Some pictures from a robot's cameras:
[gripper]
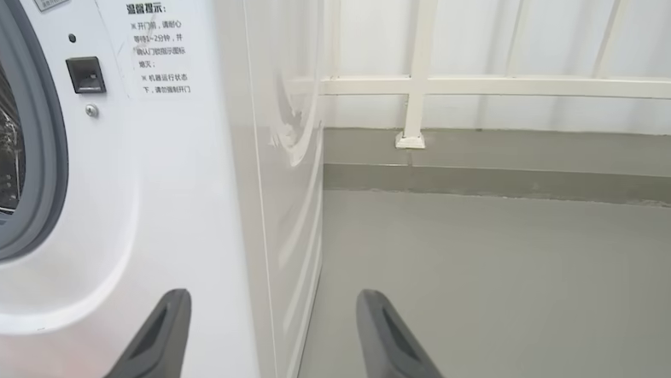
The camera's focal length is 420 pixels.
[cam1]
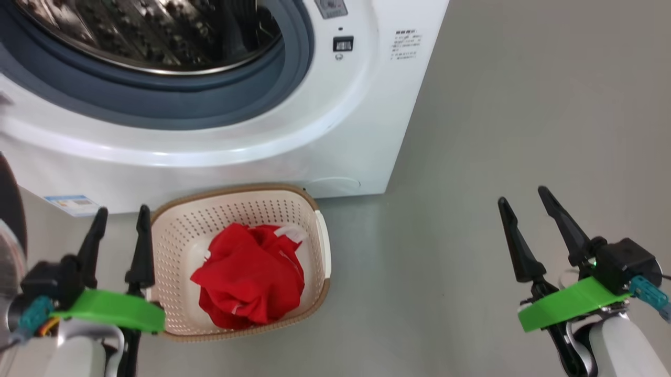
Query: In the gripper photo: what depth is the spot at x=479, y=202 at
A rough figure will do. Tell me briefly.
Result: Looks like 97 cm.
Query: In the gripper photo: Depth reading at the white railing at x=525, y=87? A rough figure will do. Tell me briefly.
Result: Looks like 99 cm.
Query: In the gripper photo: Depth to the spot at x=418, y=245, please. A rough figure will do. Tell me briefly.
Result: Somewhere near 82 cm.
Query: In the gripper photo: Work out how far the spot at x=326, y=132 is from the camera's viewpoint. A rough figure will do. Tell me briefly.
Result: Close to 110 cm.
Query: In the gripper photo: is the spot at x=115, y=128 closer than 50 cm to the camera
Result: yes
